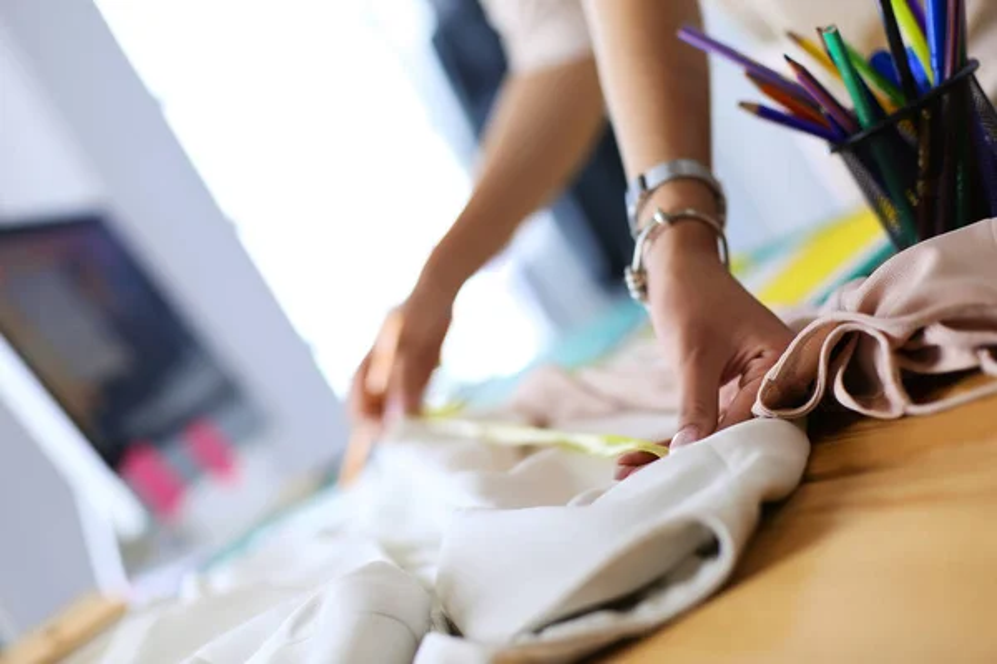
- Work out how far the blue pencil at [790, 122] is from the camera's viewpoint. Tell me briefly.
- The range from the camera to the blue pencil at [790, 122] is 0.789 meters.
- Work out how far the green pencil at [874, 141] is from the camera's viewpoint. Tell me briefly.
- The range from the camera to the green pencil at [874, 141] is 0.754 meters.
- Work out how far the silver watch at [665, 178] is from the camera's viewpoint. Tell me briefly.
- The range from the camera to the silver watch at [665, 178] is 0.863 meters.
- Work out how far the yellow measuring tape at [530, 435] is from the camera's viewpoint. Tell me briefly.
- The range from the camera to the yellow measuring tape at [530, 435] is 0.947 meters.
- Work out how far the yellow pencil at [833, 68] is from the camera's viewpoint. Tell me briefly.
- The range from the camera to the yellow pencil at [833, 68] is 0.805 meters.
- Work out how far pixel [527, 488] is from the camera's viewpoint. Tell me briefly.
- The range from the camera to pixel [527, 488] is 0.819 meters.
